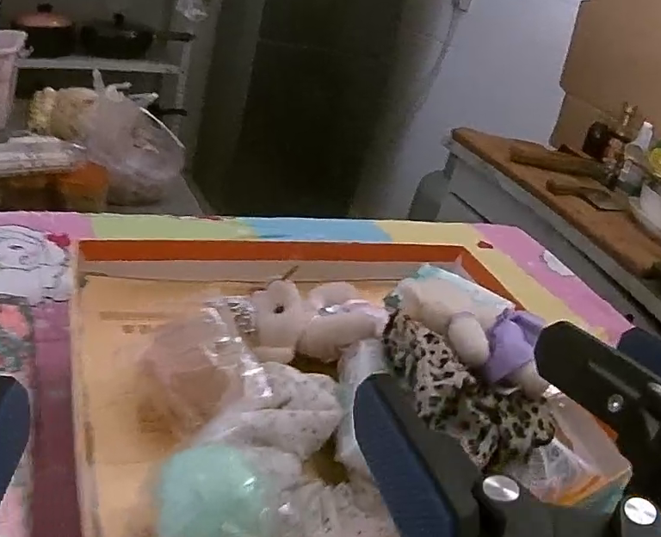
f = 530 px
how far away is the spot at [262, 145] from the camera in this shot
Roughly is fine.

191 cm.

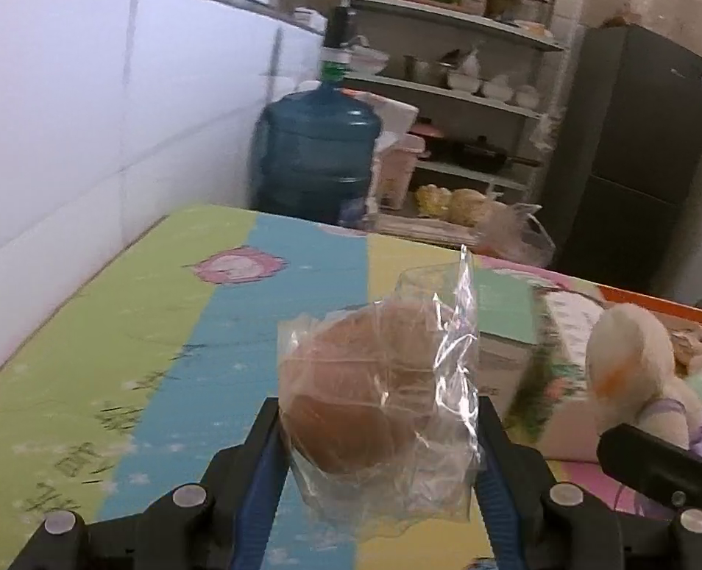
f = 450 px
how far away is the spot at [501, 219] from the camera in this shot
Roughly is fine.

110 cm.

